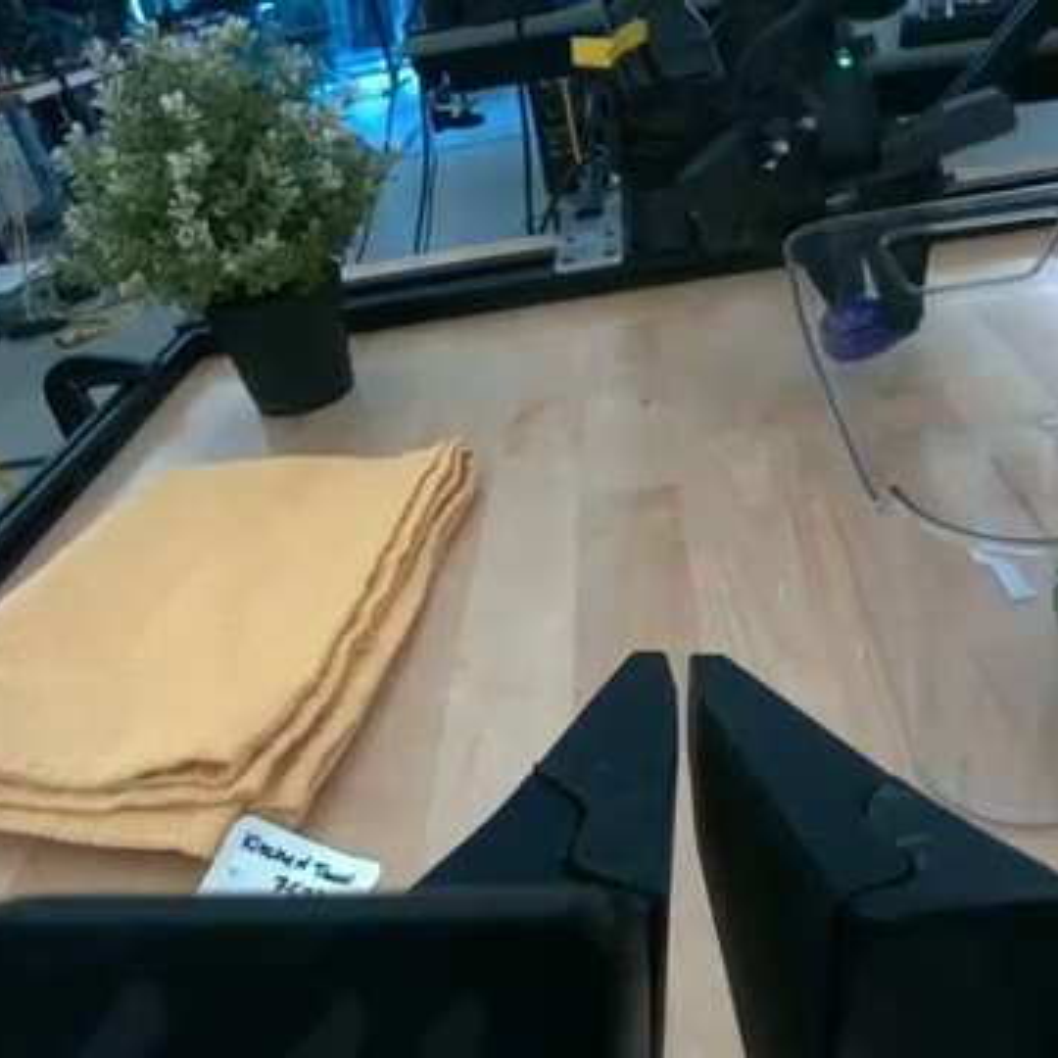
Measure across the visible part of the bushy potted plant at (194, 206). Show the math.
True span ~ 14.4 cm
Endpoints: (69, 186), (350, 232)
Span in pixels = sqrt((350 - 69)**2 + (232 - 186)**2) = 285 px
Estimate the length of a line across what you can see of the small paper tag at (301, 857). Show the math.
True span ~ 4.9 cm
Endpoints: (217, 854), (375, 861)
Span in pixels = sqrt((375 - 217)**2 + (861 - 854)**2) = 158 px
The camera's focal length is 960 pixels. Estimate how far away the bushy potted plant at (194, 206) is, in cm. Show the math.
Depth = focal length * true span / span in pixels = 960 * 14.4 / 285 = 48.5 cm
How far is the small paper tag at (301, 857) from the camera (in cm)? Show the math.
Depth = focal length * true span / span in pixels = 960 * 4.9 / 158 = 29.8 cm
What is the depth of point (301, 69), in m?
0.520
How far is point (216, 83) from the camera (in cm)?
48.0
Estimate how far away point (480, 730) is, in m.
0.338
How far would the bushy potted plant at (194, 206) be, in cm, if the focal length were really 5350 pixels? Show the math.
Depth = focal length * true span / span in pixels = 5350 * 14.4 / 285 = 270.3 cm
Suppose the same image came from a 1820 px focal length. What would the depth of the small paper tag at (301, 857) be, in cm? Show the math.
Depth = focal length * true span / span in pixels = 1820 * 4.9 / 158 = 56.4 cm
